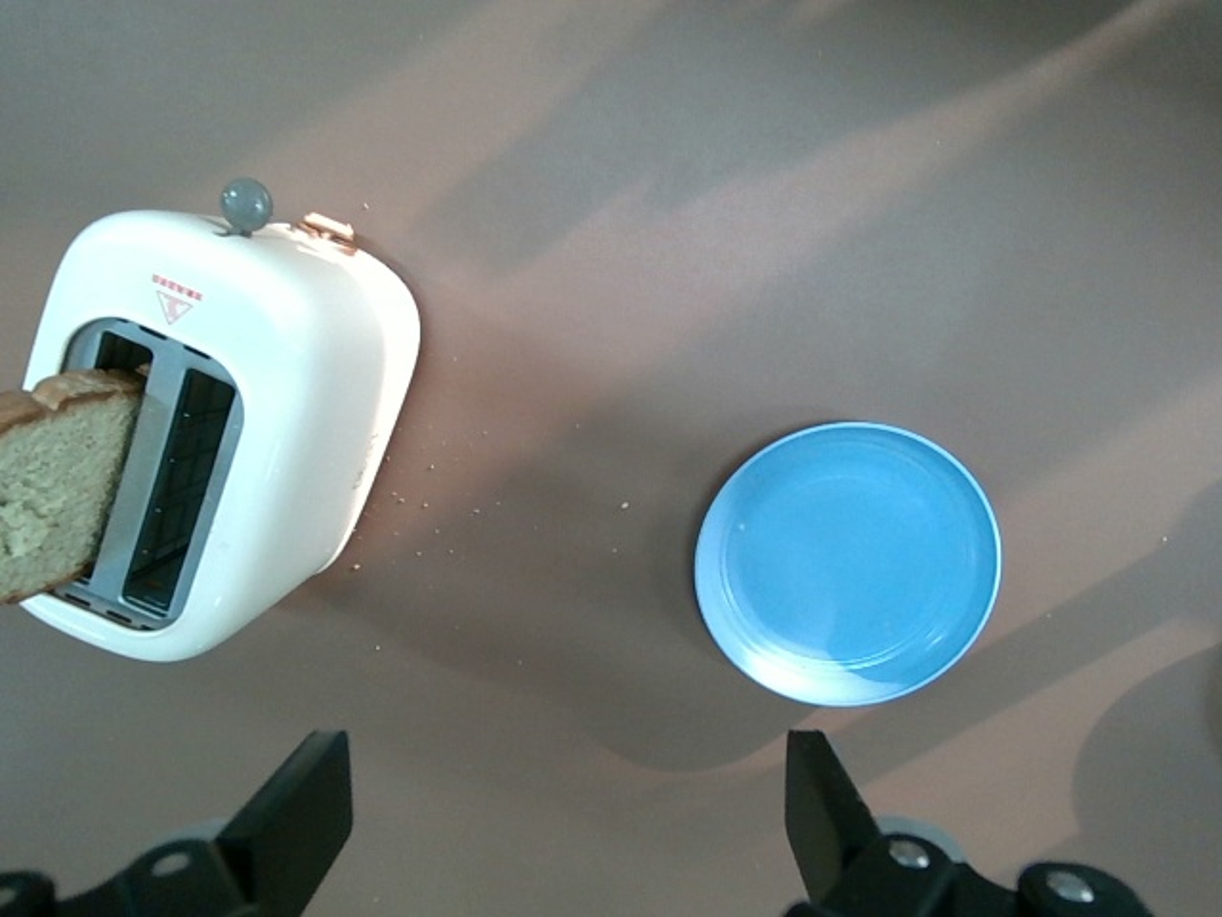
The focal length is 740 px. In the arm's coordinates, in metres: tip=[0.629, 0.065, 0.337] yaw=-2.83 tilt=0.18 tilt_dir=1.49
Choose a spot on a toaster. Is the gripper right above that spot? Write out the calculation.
Toaster: at (270, 335)
Going straight down, the gripper lands at: (637, 429)
Offset right in the image ≈ -0.158 m
Offset up in the image ≈ 0.078 m
Image right, in the arm's axes = (cos(yaw), sin(yaw)) = (cos(-2.83), sin(-2.83)) = (-0.952, -0.307)
Image up, in the arm's axes = (-sin(yaw), cos(yaw)) = (0.307, -0.952)
Move = offset right × image right + offset up × image up = -0.158 × (-0.952, -0.307) + 0.078 × (0.307, -0.952) = (0.174, -0.026) m
Target = tip + move = (0.629, 0.065) + (0.174, -0.026) = (0.803, 0.039) m
Distance to move = √(0.174² + (-0.026)²) = 0.176 m
Lined up (within 0.02 m)? 0.176 ≥ 0.02, so no
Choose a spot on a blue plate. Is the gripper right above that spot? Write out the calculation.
Blue plate: at (850, 545)
Going straight down, the gripper lands at: (637, 429)
Offset right in the image ≈ 0.145 m
Offset up in the image ≈ -0.080 m
Image right, in the arm's axes = (cos(yaw), sin(yaw)) = (cos(-2.83), sin(-2.83)) = (-0.952, -0.307)
Image up, in the arm's axes = (-sin(yaw), cos(yaw)) = (0.307, -0.952)
Move = offset right × image right + offset up × image up = 0.145 × (-0.952, -0.307) + (-0.080) × (0.307, -0.952) = (-0.163, 0.032) m
Target = tip + move = (0.629, 0.065) + (-0.163, 0.032) = (0.466, 0.097) m
Distance to move = √((-0.163)² + 0.032²) = 0.166 m
Lined up (within 0.02 m)? 0.166 ≥ 0.02, so no
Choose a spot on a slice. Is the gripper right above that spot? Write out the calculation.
Slice: at (65, 430)
Going straight down, the gripper lands at: (637, 429)
Offset right in the image ≈ -0.240 m
Offset up in the image ≈ 0.041 m
Image right, in the arm's axes = (cos(yaw), sin(yaw)) = (cos(-2.83), sin(-2.83)) = (-0.952, -0.307)
Image up, in the arm's axes = (-sin(yaw), cos(yaw)) = (0.307, -0.952)
Move = offset right × image right + offset up × image up = -0.240 × (-0.952, -0.307) + 0.041 × (0.307, -0.952) = (0.241, 0.035) m
Target = tip + move = (0.629, 0.065) + (0.241, 0.035) = (0.870, 0.100) m
Distance to move = √(0.241² + 0.035²) = 0.244 m
Lined up (within 0.02 m)? 0.244 ≥ 0.02, so no
